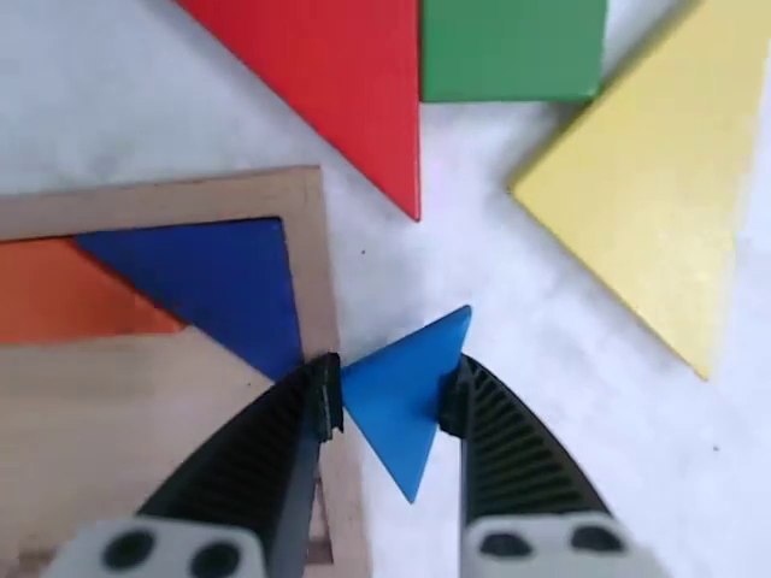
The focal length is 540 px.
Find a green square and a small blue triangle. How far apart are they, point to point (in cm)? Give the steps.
Green square: at (513, 49), depth ≈ 10.9 cm
Small blue triangle: at (404, 422), depth ≈ 12.9 cm
Offset in the image plane ≈ 8.2 cm
Depth offset = 12.9 − 10.9 = 2.0 cm
Total distance = √(offset in the image plane² + depth offset²) = √(8.2² + 2.0²) = 8.4 cm
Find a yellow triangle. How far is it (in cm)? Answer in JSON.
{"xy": [658, 181], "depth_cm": 11.9}
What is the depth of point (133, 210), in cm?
12.5
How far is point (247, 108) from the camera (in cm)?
11.8
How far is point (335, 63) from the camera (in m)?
0.11
